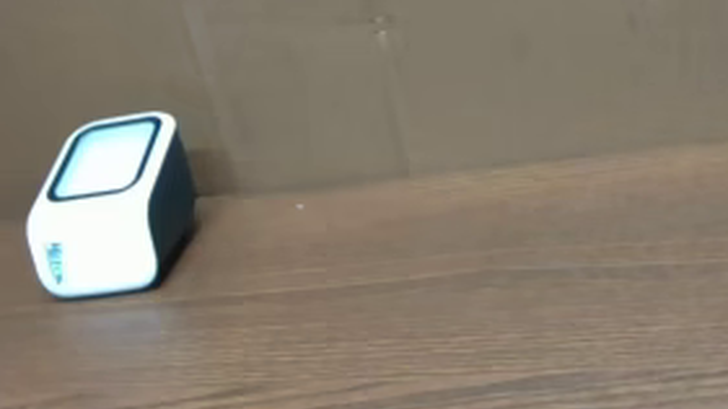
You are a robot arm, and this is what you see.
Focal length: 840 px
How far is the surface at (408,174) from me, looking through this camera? About 659 mm
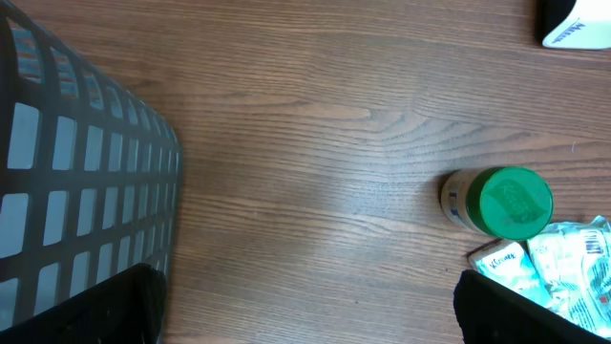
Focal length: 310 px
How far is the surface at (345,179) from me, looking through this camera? About 359 mm
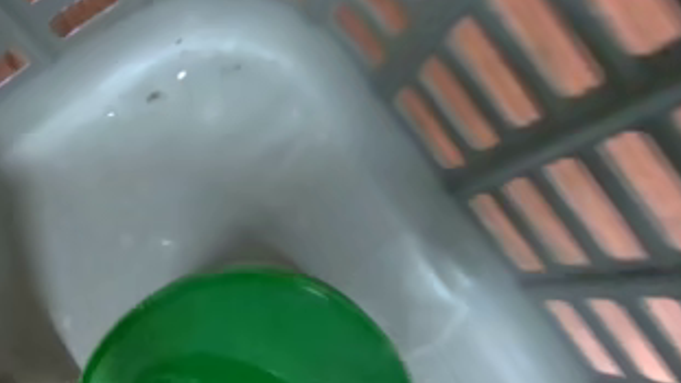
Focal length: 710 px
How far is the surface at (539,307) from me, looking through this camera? About 203 mm
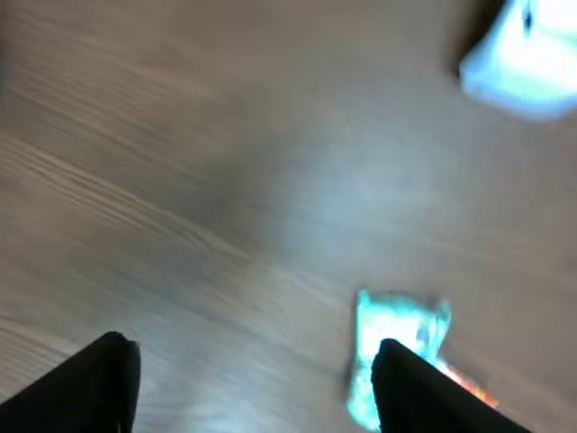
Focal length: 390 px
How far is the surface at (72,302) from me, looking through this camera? About 365 mm
